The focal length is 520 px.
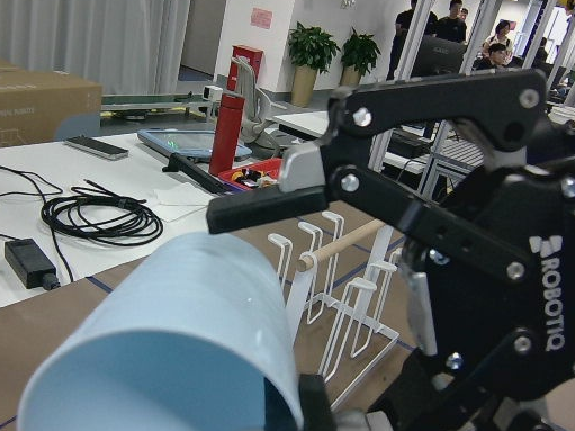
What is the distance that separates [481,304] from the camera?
16.7cm

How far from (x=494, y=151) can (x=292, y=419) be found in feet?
0.33

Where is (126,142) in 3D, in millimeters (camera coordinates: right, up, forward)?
(-472, 215, 1511)

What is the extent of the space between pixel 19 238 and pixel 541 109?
92.5 cm

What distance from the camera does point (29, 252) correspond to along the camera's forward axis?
2.672 ft

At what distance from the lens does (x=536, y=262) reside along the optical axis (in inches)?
6.48

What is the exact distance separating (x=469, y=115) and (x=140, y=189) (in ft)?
3.72

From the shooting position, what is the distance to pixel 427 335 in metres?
0.17

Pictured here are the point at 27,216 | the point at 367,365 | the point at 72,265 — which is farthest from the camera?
the point at 27,216

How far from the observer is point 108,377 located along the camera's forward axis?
0.15 m

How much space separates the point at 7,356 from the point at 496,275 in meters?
0.54

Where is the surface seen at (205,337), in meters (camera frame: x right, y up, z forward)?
(-0.019, -0.028, 0.117)

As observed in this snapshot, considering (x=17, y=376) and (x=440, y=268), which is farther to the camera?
(x=17, y=376)

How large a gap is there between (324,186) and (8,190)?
1.08 meters

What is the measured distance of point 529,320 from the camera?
0.552ft

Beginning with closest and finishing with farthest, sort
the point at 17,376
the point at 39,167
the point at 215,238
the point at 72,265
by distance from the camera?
the point at 215,238 < the point at 17,376 < the point at 72,265 < the point at 39,167

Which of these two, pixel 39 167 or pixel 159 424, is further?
pixel 39 167

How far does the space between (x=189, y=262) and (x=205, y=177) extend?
1166mm

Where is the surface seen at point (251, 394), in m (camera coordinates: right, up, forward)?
(-0.012, -0.060, 0.175)

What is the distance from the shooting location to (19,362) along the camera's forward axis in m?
0.54

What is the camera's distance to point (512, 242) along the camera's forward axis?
16.3 cm

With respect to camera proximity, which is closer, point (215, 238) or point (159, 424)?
point (159, 424)

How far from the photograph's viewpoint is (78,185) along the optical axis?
45.70 inches
